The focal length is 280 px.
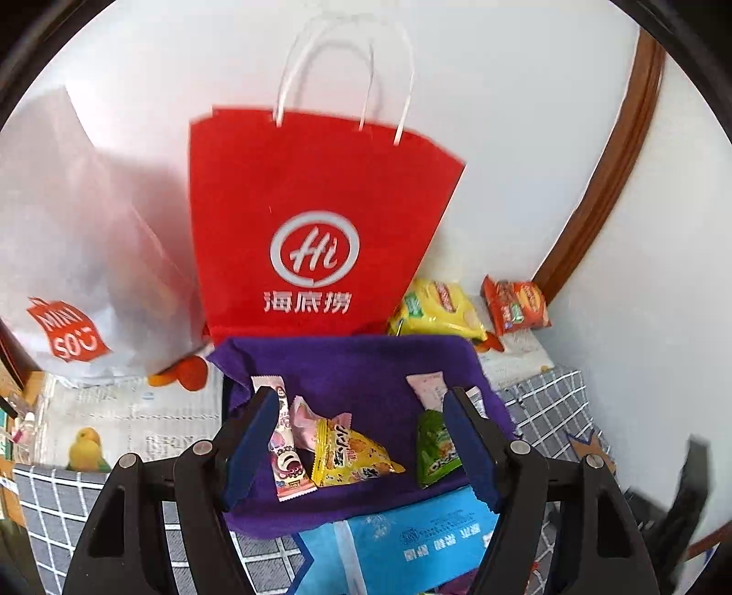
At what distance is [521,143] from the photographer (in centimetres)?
31.6

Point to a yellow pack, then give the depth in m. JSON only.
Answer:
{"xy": [350, 456], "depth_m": 0.230}

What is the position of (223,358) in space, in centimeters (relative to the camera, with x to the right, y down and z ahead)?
(-14.8, 4.5, 27.8)

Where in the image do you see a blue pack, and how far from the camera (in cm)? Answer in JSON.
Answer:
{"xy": [412, 536], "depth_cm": 17.7}

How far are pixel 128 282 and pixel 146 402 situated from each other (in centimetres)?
14.8

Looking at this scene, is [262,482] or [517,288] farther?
[517,288]

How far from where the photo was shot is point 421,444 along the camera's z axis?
0.277m

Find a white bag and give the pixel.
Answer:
(69, 238)

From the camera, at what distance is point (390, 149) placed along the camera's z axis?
194mm

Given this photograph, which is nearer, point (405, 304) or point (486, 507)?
point (486, 507)

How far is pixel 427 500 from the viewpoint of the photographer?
207 millimetres

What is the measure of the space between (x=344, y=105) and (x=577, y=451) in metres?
0.600

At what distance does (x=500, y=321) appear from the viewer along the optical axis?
0.496 meters

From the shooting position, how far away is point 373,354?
1.191 feet

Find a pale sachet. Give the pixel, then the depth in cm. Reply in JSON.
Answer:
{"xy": [428, 389], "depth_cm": 34.3}

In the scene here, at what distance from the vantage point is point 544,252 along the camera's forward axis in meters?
0.540

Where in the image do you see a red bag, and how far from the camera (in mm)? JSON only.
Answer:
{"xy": [316, 220], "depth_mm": 229}

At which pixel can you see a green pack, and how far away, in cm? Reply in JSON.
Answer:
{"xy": [435, 451], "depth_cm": 26.0}

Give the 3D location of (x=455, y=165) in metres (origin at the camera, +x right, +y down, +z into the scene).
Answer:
(0.083, -0.133, 0.211)

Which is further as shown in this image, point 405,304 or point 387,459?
point 405,304

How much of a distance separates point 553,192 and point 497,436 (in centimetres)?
54.3

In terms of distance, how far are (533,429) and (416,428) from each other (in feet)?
0.671

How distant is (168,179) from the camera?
226mm
